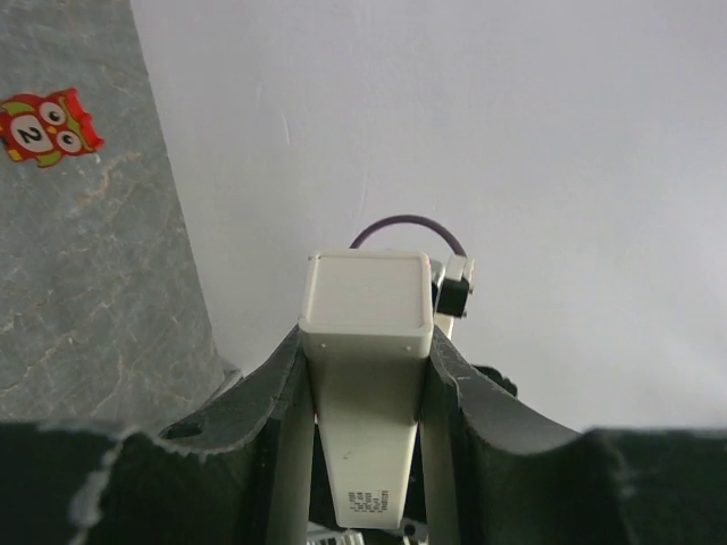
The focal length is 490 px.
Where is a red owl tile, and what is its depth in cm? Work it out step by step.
Location: (41, 125)
Opposite edges: (2, 140), (88, 113)
Apparent size = √((88 - 2)² + (140 - 113)²) = 90 px
True size ≈ 7.1 cm
Distance = focal length × true size / apparent size = 490 × 7.1 / 90 = 38.7 cm
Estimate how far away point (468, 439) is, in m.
0.08
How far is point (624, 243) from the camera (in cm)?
76.4
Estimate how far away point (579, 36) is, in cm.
71.7
